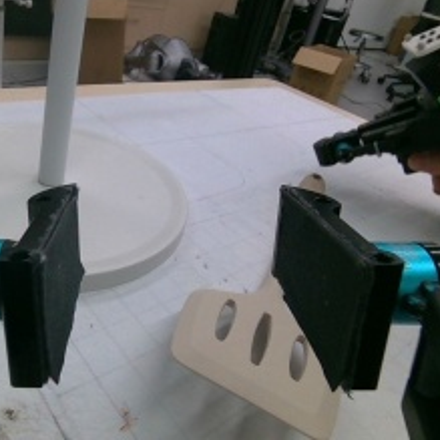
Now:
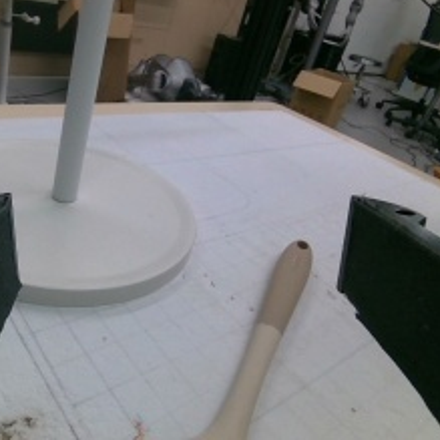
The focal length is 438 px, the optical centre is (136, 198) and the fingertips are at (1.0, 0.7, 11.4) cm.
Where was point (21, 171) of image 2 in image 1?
[5, 156]
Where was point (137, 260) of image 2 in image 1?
[126, 243]
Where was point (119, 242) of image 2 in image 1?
[107, 225]
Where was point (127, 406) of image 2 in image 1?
[114, 395]
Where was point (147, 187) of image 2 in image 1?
[138, 169]
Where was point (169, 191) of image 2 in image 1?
[161, 172]
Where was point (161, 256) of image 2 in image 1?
[152, 238]
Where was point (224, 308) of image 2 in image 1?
[216, 290]
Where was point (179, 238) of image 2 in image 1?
[171, 219]
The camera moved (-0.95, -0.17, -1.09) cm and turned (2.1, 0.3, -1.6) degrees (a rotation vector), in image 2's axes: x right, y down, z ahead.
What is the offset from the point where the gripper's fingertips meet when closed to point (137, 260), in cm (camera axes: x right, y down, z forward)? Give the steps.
In image 1: (126, 243)
Lens distortion: small
Corrected for the turn = (126, 243) rotated by (-2.1, -0.3, 1.6) degrees = (122, 259)
Disparity in x = 122 - 137 = -15 px
Pixels from centre = 122 - 136 = -14 px
Depth = (focal length · move right - pixels from centre · move ahead) / disparity = (438 · (-0.95) - (-14) · (-1.09)) / (-15) = (-416.1 - 15.26) / (-15) = -431.36 / (-15) = 28.8 cm
Right of the camera = (x - centre x) · depth / focal length = (137 - 136) · 28.8 / 438 = 0.1 cm
Down from the camera = (y - centre y) · depth / focal length = (260 - 198) · 28.8 / 438 = 4.1 cm
Offset = (right, down, depth) - fingertips = (0.1, 4.1, 28.8) - (1.0, 0.7, 11.4) = (-0.9, 3.4, 17.4) cm
Between the fingers? no
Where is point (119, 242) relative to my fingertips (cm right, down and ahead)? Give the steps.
In image 1: (107, 225)
Lens distortion: small
Corrected for the turn = (107, 225) rotated by (-2.1, -0.3, 1.6) degrees = (104, 240)
Disparity in x = 104 - 119 = -15 px
Pixels from centre = 104 - 136 = -32 px
Depth = (focal length · move right - pixels from centre · move ahead) / disparity = (438 · (-0.95) - (-32) · (-1.09)) / (-15) = (-416.1 - 34.88) / (-15) = -450.98 / (-15) = 30.1 cm
Right of the camera = (x - centre x) · depth / focal length = (119 - 136) · 30.1 / 438 = -1.2 cm
Down from the camera = (y - centre y) · depth / focal length = (242 - 198) · 30.1 / 438 = 3.0 cm
Offset = (right, down, depth) - fingertips = (-1.2, 3.0, 30.1) - (1.0, 0.7, 11.4) = (-2.2, 2.3, 18.7) cm
Between the fingers? no
